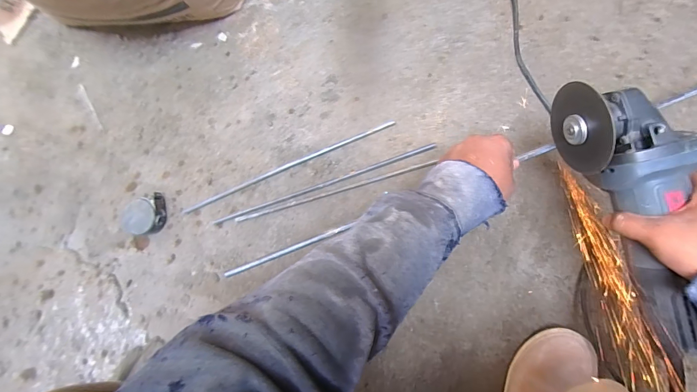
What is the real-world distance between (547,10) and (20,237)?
1.004m

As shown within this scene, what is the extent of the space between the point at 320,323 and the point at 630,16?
61.2cm

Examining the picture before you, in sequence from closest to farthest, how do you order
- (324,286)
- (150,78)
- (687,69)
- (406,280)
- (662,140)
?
(324,286) < (406,280) < (662,140) < (687,69) < (150,78)

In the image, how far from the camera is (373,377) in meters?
0.499

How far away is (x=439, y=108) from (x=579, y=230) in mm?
260

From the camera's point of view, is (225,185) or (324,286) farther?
(225,185)

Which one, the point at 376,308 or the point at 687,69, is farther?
the point at 687,69

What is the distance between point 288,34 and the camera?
531 millimetres

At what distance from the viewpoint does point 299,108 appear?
53.0cm

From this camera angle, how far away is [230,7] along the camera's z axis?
1.753ft

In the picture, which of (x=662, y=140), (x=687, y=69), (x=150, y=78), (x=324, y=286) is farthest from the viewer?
(x=150, y=78)

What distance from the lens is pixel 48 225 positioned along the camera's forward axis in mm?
576

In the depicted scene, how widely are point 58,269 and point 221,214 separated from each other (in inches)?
12.67

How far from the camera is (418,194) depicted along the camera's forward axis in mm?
268

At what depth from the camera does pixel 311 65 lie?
0.525 m

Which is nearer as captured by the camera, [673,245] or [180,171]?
[673,245]

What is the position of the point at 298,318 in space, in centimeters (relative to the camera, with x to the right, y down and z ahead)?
(-3.3, 8.1, 20.6)

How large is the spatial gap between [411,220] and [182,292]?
48.8cm

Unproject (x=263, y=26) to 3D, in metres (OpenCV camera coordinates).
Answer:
(-0.147, -0.294, 0.541)

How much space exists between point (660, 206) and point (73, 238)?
2.805 ft

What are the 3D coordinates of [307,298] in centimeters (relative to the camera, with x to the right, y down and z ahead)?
(-2.8, 7.1, 21.6)

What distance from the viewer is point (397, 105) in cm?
50.6

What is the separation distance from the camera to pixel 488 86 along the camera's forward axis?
1.595 ft
